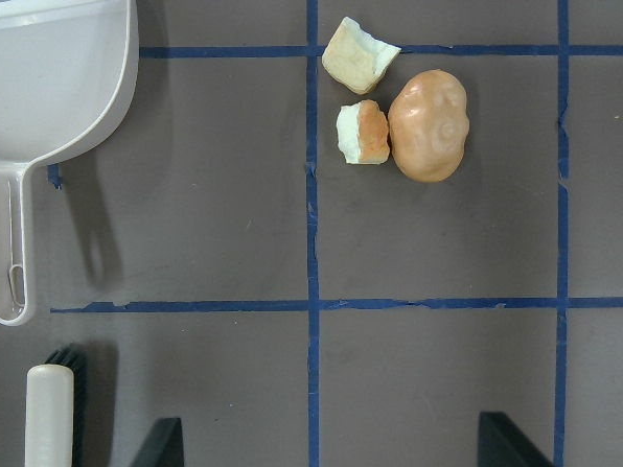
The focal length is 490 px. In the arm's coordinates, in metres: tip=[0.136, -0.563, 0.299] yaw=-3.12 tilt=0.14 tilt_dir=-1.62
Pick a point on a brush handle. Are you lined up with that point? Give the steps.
Brush handle: pixel (50, 381)
Spot straight below the gripper: (302, 320)
Error right in the image ≈ -0.215 m
Error up in the image ≈ -0.040 m
Image right, in the arm's axes = (cos(yaw), sin(yaw)) = (cos(-3.12), sin(-3.12)) = (-1.000, -0.022)
Image up, in the arm's axes = (-sin(yaw), cos(yaw)) = (0.022, -1.000)
Move = error right × image right + error up × image up = -0.215 × (-1.000, -0.022) + (-0.040) × (0.022, -1.000) = (0.214, 0.045) m
Target = tip + move = (0.136, -0.563) + (0.214, 0.045) = (0.350, -0.518) m
Distance to move = √(0.214² + 0.045²) = 0.219 m
Lined up (within 0.02 m)? 0.219 ≥ 0.02, so no
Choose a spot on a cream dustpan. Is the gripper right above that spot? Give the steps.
Cream dustpan: pixel (45, 68)
Spot straight below the gripper: (302, 320)
Error right in the image ≈ -0.234 m
Error up in the image ≈ 0.242 m
Image right, in the arm's axes = (cos(yaw), sin(yaw)) = (cos(-3.12), sin(-3.12)) = (-1.000, -0.022)
Image up, in the arm's axes = (-sin(yaw), cos(yaw)) = (0.022, -1.000)
Move = error right × image right + error up × image up = -0.234 × (-1.000, -0.022) + 0.242 × (0.022, -1.000) = (0.239, -0.237) m
Target = tip + move = (0.136, -0.563) + (0.239, -0.237) = (0.375, -0.800) m
Distance to move = √(0.239² + (-0.237)²) = 0.337 m
Lined up (within 0.02 m)? 0.337 ≥ 0.02, so no
